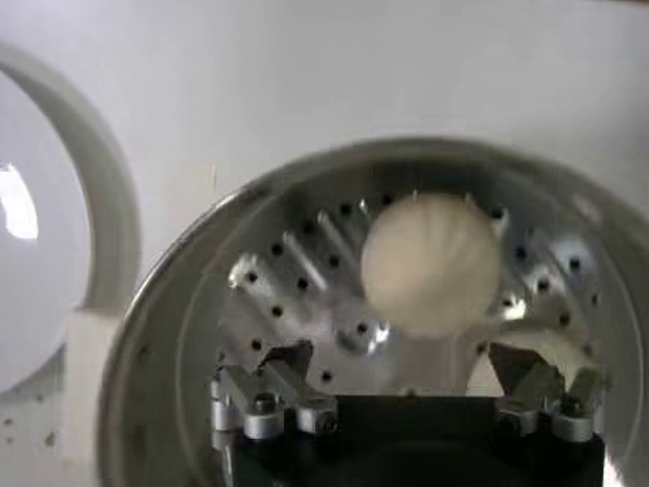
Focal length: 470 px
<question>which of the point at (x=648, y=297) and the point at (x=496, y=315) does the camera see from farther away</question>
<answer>the point at (x=496, y=315)</answer>
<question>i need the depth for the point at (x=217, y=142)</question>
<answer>0.414 meters</answer>
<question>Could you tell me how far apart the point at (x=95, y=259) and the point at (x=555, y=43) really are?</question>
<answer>0.444 meters</answer>
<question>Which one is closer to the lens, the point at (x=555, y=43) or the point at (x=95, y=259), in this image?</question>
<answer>the point at (x=555, y=43)</answer>
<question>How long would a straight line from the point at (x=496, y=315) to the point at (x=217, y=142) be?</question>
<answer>0.276 meters</answer>
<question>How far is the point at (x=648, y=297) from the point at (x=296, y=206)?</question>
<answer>0.197 meters</answer>
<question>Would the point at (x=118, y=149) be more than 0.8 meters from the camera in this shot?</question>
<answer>no</answer>
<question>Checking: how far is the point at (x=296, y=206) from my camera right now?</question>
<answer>0.268 meters</answer>
